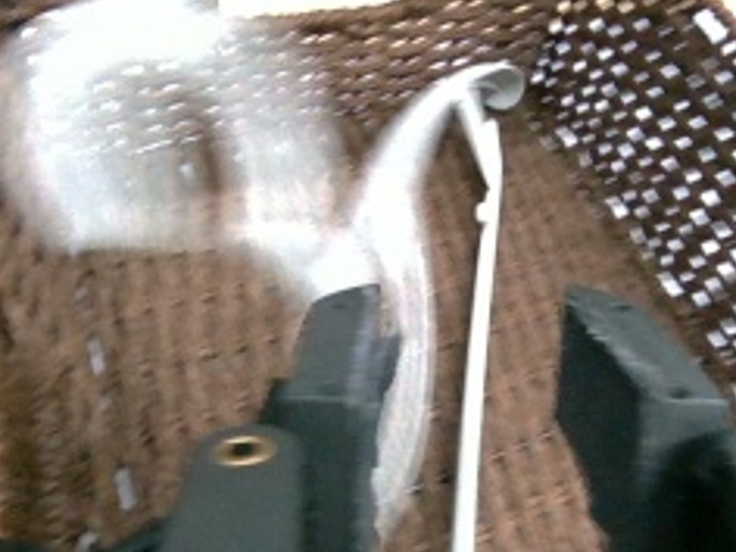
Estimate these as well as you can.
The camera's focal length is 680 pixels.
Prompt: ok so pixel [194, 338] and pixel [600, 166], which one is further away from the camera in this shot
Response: pixel [600, 166]

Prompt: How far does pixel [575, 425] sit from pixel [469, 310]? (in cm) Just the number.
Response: 20.8

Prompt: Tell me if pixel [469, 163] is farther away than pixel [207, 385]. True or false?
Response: true

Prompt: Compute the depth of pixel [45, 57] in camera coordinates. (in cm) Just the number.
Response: 26.8

